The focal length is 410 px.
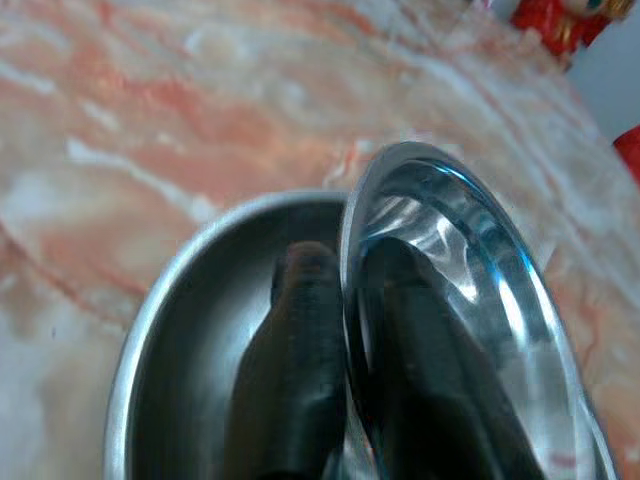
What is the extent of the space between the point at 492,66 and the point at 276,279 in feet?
1.83

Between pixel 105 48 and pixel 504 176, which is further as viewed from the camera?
pixel 504 176

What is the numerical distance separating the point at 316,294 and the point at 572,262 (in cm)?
31.3

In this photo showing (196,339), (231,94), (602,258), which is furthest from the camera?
(602,258)

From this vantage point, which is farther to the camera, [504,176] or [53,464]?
[504,176]

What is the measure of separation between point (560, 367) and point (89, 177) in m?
0.22

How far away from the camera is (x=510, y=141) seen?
0.41 metres

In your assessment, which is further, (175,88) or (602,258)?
(602,258)

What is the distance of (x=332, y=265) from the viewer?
8.3 cm

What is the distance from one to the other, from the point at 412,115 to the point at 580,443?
26.2 centimetres

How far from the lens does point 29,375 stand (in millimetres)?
126

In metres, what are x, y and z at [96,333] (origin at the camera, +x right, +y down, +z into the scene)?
(-0.079, 0.032, 0.141)

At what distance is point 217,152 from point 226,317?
4.13 inches

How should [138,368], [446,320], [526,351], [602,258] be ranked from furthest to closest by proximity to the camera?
[602,258]
[526,351]
[138,368]
[446,320]

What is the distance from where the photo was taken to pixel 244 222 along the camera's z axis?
15.8 cm

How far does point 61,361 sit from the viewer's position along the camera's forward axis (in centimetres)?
13.1

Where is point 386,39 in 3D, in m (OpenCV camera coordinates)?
(0.066, -0.210, 0.421)

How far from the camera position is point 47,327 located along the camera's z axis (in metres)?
0.14

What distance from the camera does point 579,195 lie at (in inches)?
15.87

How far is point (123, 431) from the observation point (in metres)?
0.10

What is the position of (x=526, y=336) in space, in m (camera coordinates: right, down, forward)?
(0.095, 0.045, 0.190)

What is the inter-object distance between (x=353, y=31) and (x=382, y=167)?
328mm

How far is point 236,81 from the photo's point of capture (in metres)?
0.26
